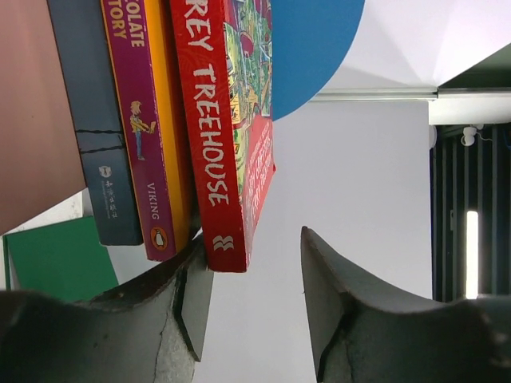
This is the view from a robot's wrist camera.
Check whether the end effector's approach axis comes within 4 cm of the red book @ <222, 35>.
no
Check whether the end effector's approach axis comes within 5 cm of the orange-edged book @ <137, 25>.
no
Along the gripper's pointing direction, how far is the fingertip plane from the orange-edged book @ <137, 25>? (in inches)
Around 0.4 in to go.
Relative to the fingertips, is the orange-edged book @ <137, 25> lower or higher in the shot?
The orange-edged book @ <137, 25> is higher in the shot.
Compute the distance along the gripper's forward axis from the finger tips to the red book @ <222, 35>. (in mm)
Around 10 mm to go.
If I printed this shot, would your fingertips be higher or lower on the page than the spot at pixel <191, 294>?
In the shot, the fingertips appear higher than the spot at pixel <191, 294>.
